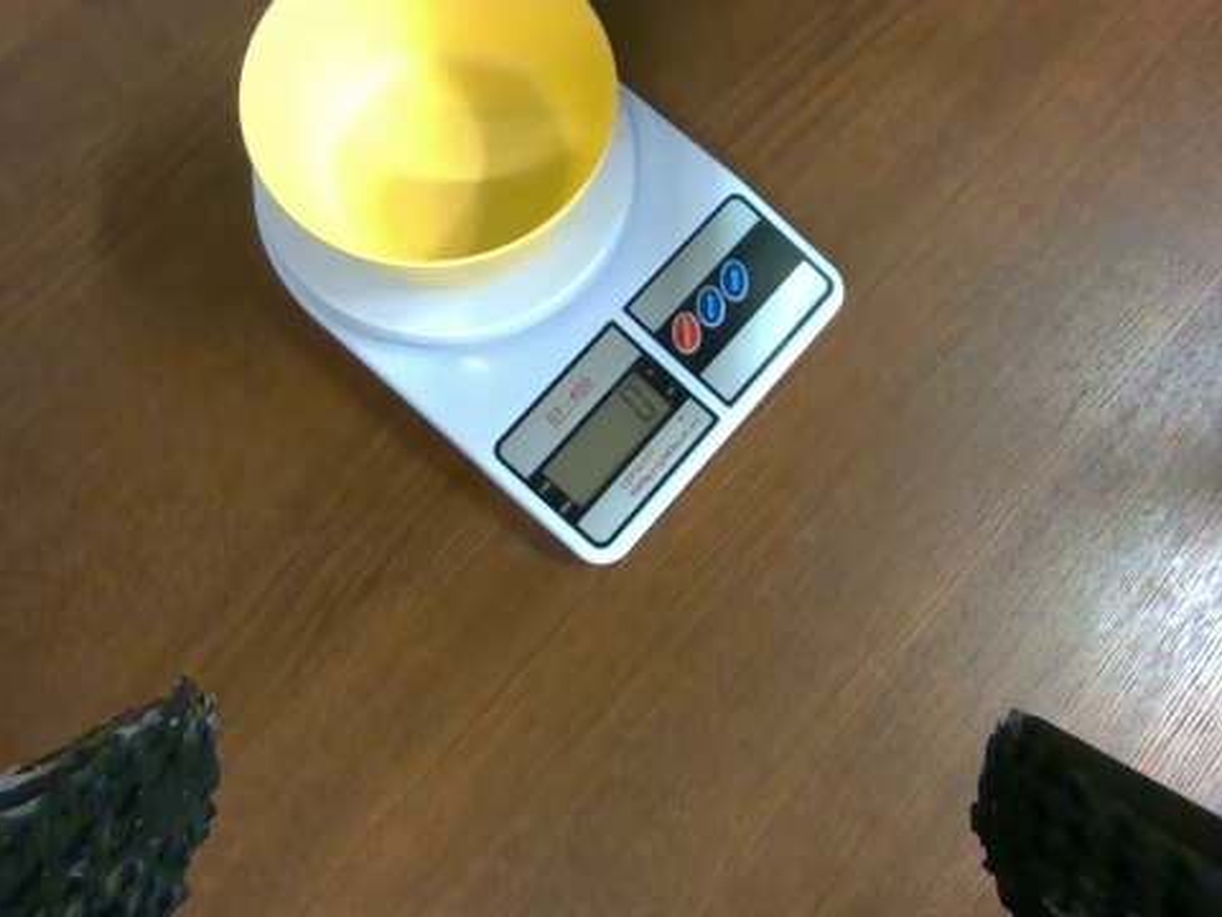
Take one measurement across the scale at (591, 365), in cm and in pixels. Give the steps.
Real size ~ 15.0 cm
Opposite edges: (410, 402), (665, 122)
Size in pixels = sqrt((665 - 410)**2 + (402 - 122)**2) = 379 px
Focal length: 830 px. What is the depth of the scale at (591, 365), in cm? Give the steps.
Depth = focal length * real size / size in pixels = 830 * 15.0 / 379 = 32.8 cm
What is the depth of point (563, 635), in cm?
31.1
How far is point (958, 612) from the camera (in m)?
0.320
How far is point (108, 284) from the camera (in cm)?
33.1
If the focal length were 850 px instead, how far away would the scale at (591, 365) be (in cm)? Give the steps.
Depth = focal length * real size / size in pixels = 850 * 15.0 / 379 = 33.6 cm
